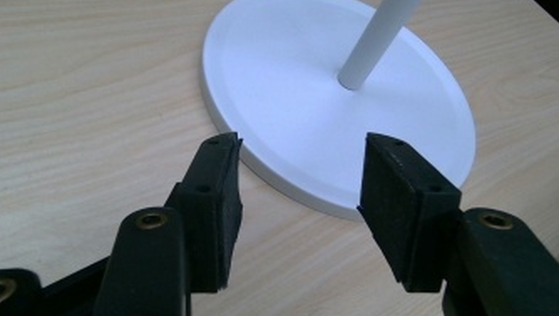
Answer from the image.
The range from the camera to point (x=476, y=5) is 42.4 cm.
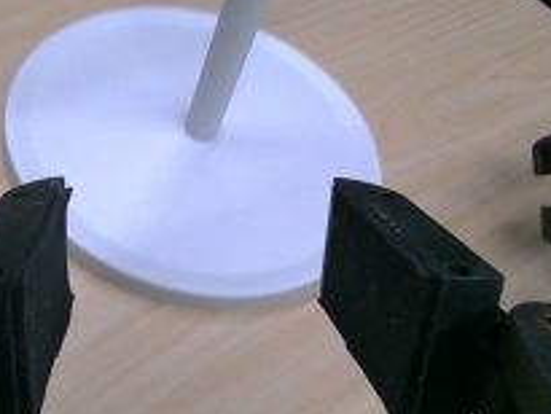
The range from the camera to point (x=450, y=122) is 41.8 cm.
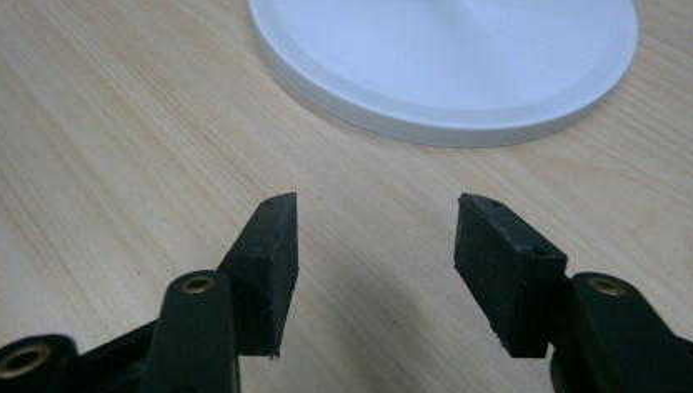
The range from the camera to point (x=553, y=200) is 14.9 cm.
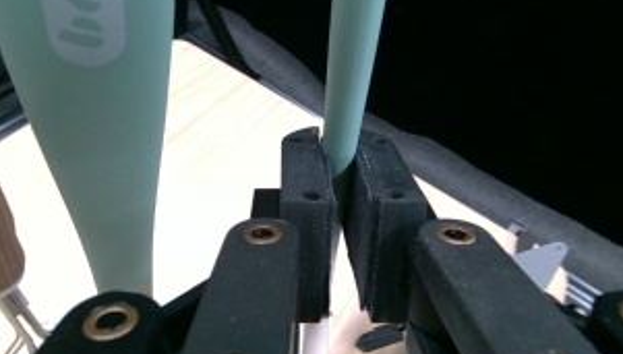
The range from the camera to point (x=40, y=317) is 37.0 cm.
